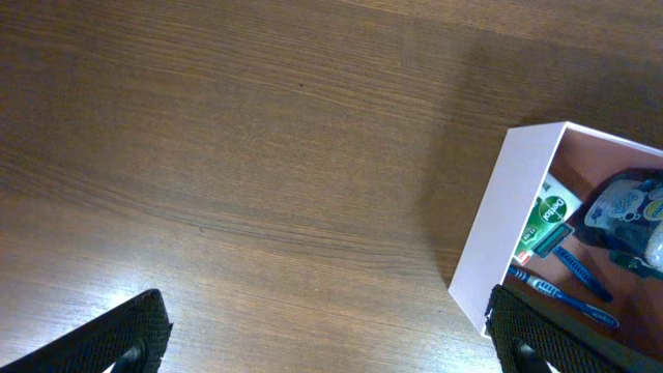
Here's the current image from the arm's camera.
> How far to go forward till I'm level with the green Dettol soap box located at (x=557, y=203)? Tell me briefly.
That'd be 22.2cm.
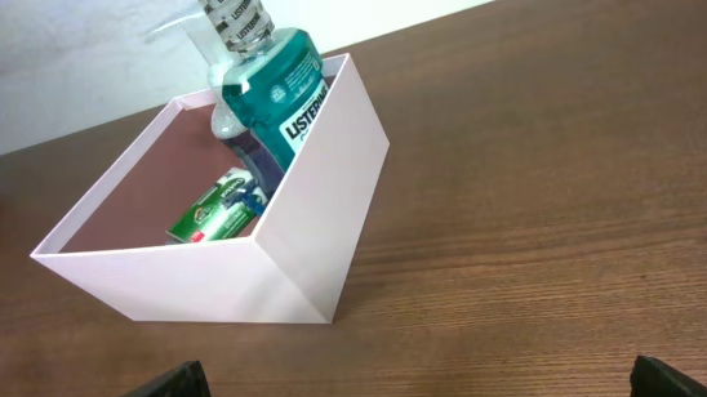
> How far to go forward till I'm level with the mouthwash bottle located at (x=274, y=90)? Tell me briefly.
That'd be 20.7cm.
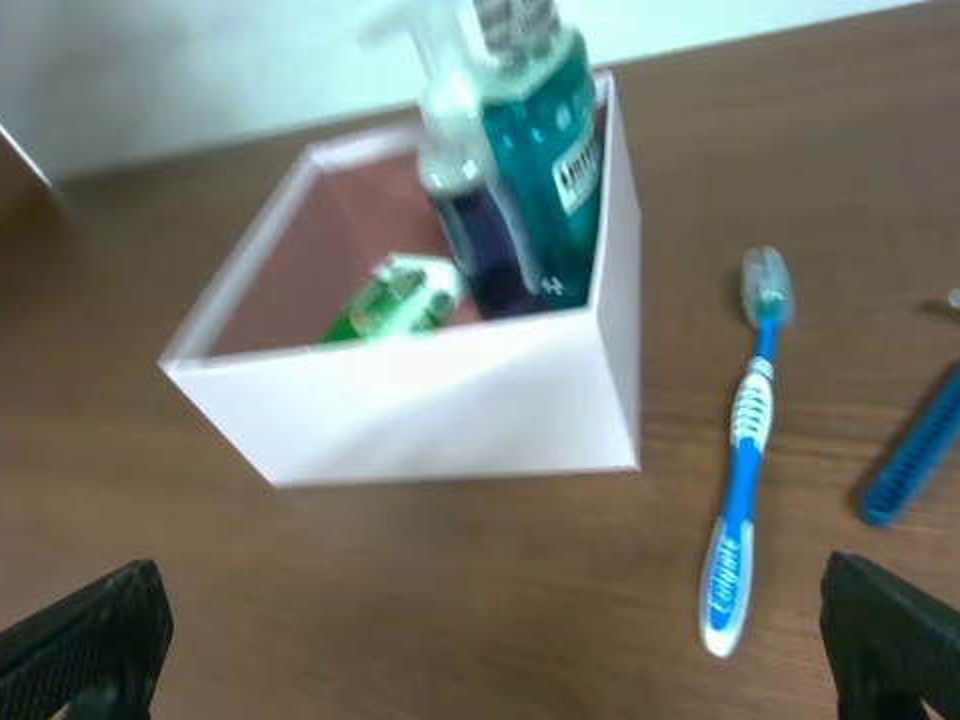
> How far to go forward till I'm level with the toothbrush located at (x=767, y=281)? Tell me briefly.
That'd be 21.9cm.
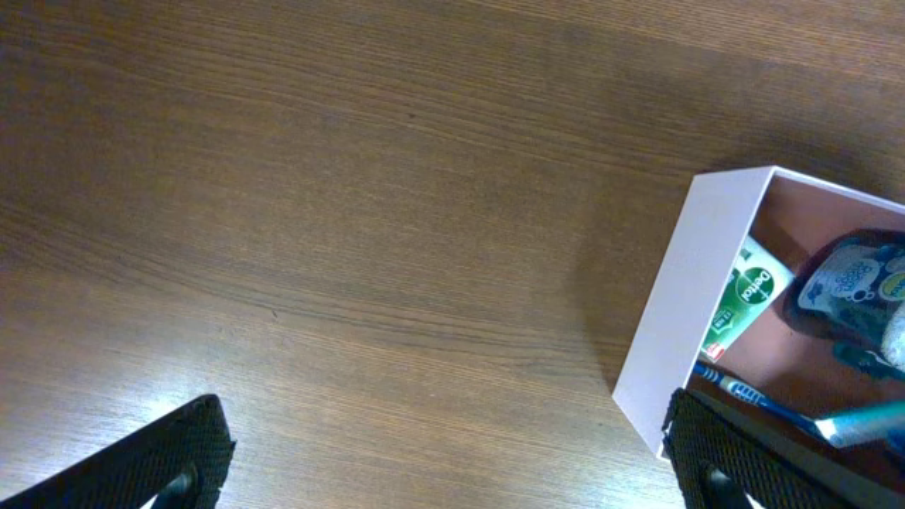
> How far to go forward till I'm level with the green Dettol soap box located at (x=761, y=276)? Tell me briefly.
That'd be 22.2cm.
